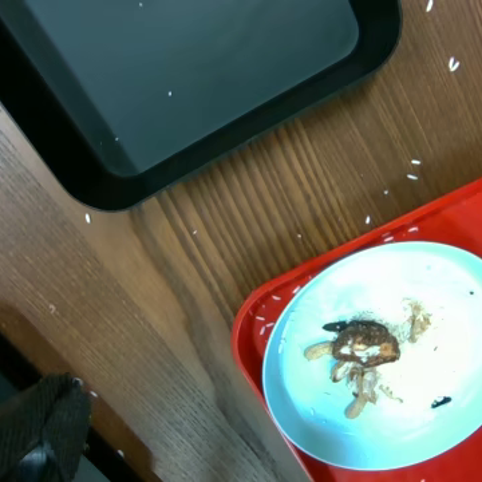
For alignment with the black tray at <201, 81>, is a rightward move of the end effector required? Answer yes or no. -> no
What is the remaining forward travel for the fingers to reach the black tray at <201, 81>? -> 18.7 centimeters
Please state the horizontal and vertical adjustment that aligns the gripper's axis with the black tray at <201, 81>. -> left by 5.2 centimeters; up by 4.6 centimeters
